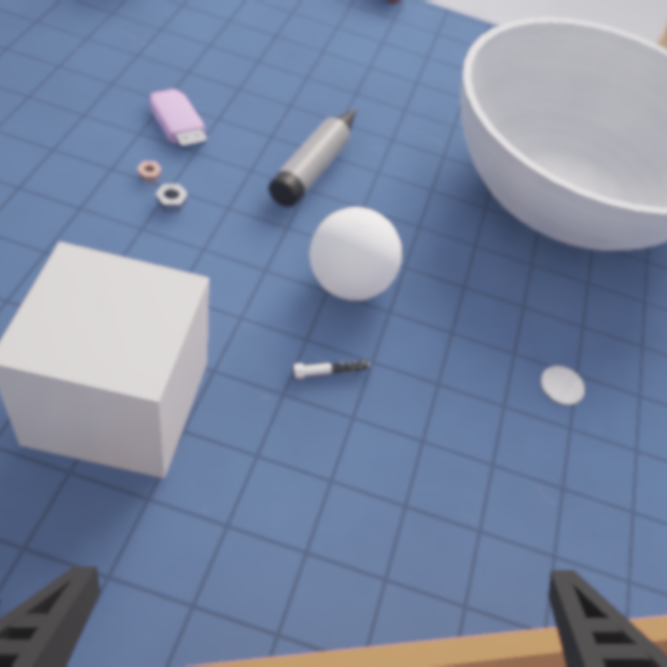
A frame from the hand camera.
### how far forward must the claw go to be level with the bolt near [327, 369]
Approximately 208 mm.

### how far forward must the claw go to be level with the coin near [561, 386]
Approximately 229 mm.

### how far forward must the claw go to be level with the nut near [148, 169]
Approximately 299 mm.

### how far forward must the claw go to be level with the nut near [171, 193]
Approximately 285 mm.

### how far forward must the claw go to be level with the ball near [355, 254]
Approximately 229 mm.

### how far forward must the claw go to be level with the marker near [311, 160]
Approximately 307 mm.

